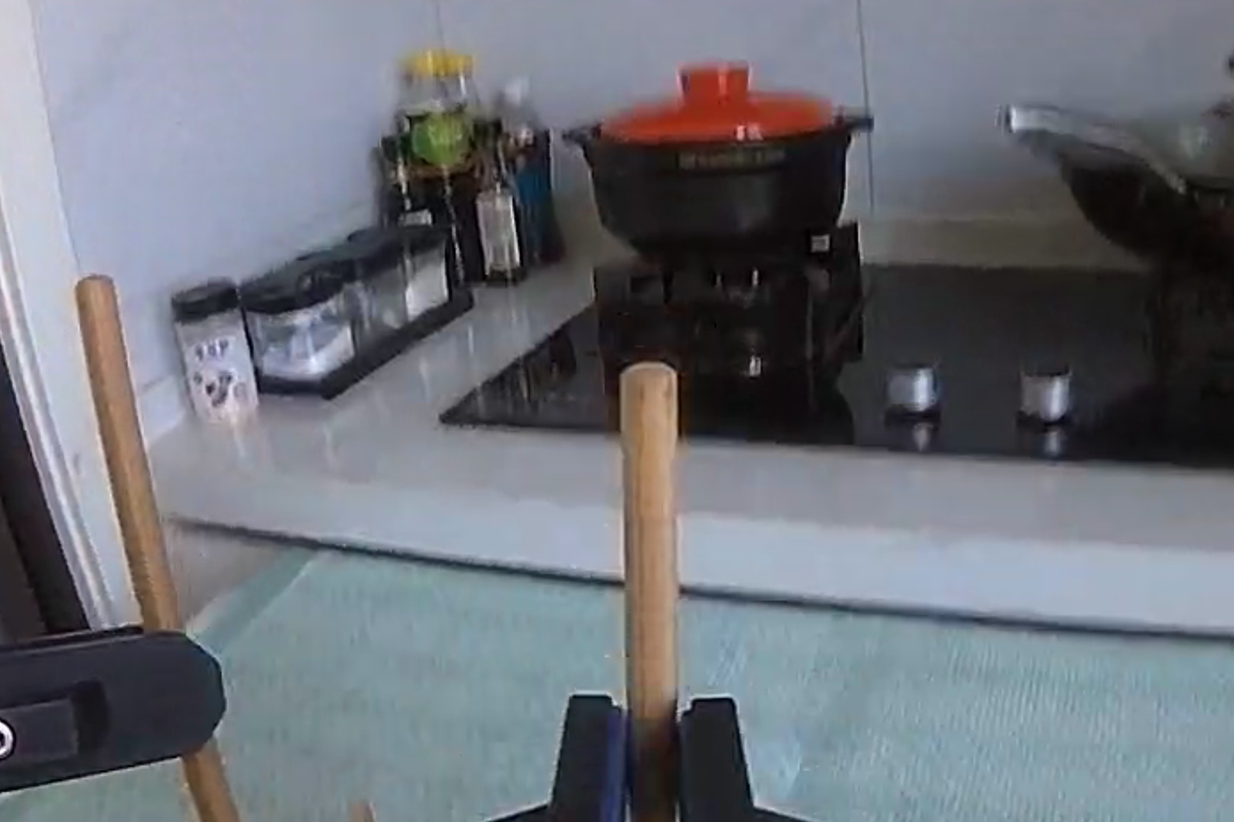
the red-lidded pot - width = 7.8 inches
